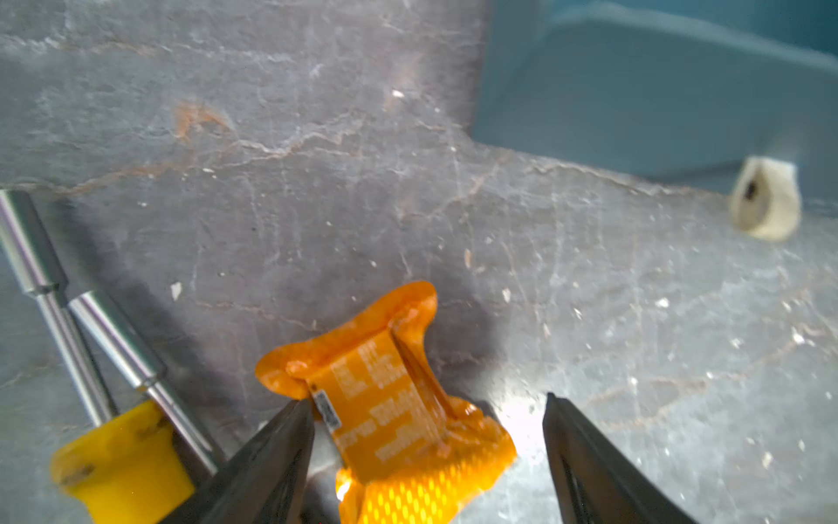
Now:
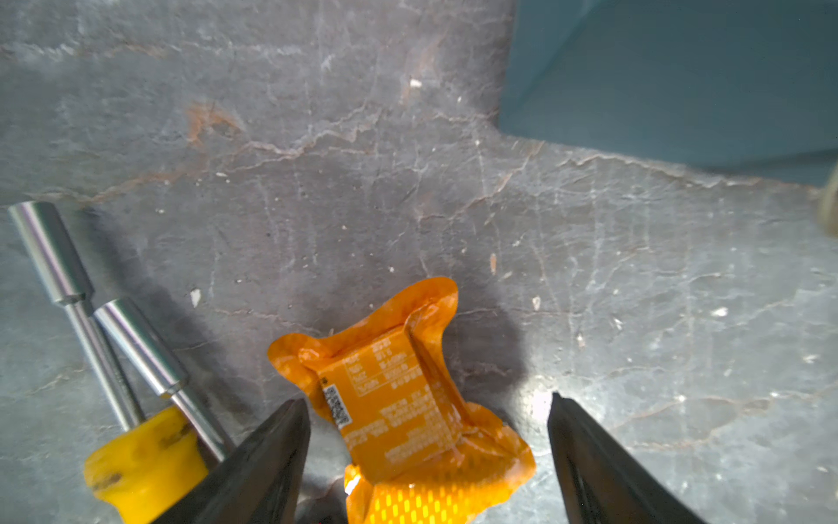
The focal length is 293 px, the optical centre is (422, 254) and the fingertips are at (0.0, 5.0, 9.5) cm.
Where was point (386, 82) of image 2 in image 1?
[370, 92]
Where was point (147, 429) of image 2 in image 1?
[122, 421]
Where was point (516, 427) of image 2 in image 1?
[495, 416]
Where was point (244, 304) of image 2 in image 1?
[226, 297]
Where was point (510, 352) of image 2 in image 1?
[483, 341]
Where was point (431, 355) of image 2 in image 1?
[414, 355]
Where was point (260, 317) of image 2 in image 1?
[242, 310]
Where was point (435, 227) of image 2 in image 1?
[414, 225]
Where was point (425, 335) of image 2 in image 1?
[408, 336]
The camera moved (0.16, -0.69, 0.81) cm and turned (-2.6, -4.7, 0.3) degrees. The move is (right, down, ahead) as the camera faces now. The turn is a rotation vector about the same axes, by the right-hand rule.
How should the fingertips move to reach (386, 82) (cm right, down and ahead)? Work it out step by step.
Match in image 1: (370, 92)
Lens distortion: small
Corrected for the turn = (370, 92) rotated by (2.6, 4.7, -0.3) degrees = (393, 76)
Disparity in x = 393 - 386 = 7 px, too small to triangulate
Depth by eye ≈ 10.3 cm
Right of the camera ≈ -1.3 cm
Down from the camera ≈ -5.6 cm
Offset = (right, down, depth) - fingertips = (-1.3, -5.6, 10.3) - (0.0, 5.0, 9.5) = (-1.3, -10.6, 0.8) cm
Between the fingers? no
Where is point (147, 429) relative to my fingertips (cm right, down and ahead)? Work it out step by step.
Match in image 1: (122, 421)
Lens distortion: small
Corrected for the turn = (122, 421) rotated by (2.6, 4.7, -0.3) degrees = (174, 394)
Disparity in y = 394 - 429 = -35 px
Pixels from centre = 394 - 254 = 140 px
Depth = (focal length · move down - pixels from centre · move ahead) / disparity = (293 · (-0.69) - 140 · 0.81) / (-35) = (-202.17 - 113.4) / (-35) = -315.57 / (-35) = 9.0 cm
Right of the camera ≈ -8.5 cm
Down from the camera ≈ 5.1 cm
Offset = (right, down, depth) - fingertips = (-8.5, 5.1, 9.0) - (0.0, 5.0, 9.5) = (-8.5, 0.1, -0.5) cm
Between the fingers? no
